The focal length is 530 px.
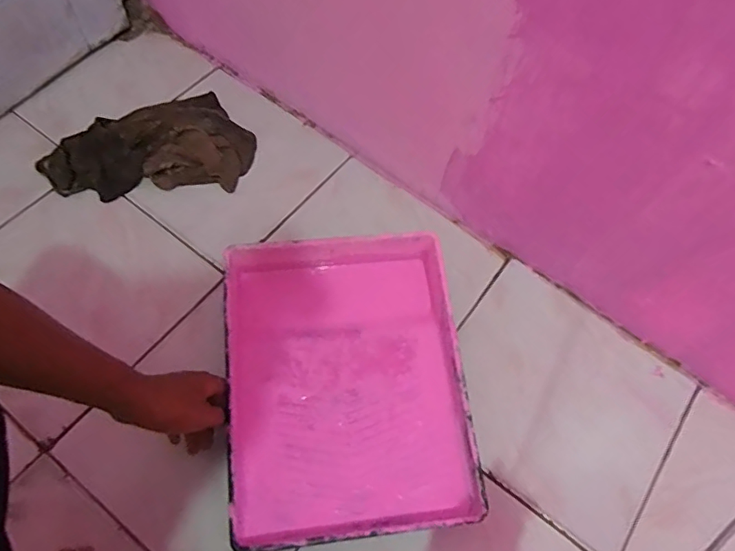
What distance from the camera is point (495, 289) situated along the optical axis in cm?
76.4

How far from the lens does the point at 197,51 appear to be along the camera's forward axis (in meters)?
0.95

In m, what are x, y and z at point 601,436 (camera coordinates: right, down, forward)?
(0.301, 0.207, 0.682)

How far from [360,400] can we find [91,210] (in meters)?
0.49

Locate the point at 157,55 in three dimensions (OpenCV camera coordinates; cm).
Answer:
(-37.4, -39.2, 94.7)

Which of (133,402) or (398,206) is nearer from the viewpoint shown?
(133,402)

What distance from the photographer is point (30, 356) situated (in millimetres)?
411

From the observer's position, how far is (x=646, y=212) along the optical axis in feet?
1.91

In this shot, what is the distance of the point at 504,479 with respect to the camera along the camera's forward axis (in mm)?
644

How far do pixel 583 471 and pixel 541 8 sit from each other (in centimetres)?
53.1

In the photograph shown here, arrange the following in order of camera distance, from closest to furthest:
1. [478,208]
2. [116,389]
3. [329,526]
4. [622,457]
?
1. [116,389]
2. [329,526]
3. [622,457]
4. [478,208]

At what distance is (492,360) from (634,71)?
0.39 m

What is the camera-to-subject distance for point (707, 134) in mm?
469

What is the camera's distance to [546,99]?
0.56 m

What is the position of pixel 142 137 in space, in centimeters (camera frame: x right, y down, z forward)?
(-33.8, -20.7, 80.0)

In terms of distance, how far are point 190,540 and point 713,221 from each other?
0.65 meters

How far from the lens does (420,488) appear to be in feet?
2.05

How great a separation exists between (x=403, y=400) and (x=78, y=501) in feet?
1.29

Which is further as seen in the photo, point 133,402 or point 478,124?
point 478,124

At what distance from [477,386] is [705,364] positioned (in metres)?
0.30

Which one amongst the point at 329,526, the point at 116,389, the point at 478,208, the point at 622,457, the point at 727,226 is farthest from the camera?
the point at 478,208

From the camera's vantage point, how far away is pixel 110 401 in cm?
48.1

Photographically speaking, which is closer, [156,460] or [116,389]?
[116,389]
